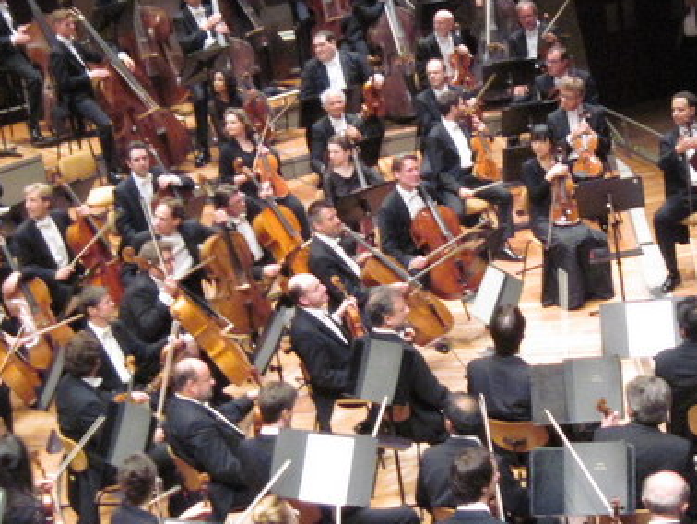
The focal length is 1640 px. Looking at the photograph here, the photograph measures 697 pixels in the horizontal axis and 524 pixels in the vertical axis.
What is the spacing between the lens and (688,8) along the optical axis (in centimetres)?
1495

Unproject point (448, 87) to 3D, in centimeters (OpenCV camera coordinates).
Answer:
(70, -121, 1145)

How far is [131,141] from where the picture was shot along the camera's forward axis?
12040 millimetres

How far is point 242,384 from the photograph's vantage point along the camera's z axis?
878cm

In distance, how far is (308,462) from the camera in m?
5.90

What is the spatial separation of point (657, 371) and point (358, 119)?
4.84 meters

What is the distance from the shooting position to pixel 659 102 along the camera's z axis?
55.9ft

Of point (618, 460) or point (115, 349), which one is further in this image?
point (115, 349)

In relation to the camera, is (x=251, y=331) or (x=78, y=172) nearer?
(x=251, y=331)

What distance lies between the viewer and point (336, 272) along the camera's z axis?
362 inches

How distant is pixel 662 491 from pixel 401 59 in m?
7.57

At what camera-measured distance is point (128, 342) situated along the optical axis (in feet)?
27.7

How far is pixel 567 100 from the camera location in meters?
10.3

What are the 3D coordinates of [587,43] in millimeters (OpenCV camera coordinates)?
(2408, -2204, 16647)

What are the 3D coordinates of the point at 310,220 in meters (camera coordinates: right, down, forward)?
(-0.22, -0.24, 9.49)

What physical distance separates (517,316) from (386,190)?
2.80 meters

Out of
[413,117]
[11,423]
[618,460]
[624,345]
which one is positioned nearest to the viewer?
[618,460]

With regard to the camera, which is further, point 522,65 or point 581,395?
point 522,65

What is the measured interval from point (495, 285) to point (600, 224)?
94.6 inches

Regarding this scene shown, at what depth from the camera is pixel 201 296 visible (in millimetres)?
8983

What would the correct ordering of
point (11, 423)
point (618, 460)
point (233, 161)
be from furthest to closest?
point (233, 161)
point (11, 423)
point (618, 460)

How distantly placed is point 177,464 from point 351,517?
946mm

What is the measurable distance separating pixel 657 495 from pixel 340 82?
22.7 feet
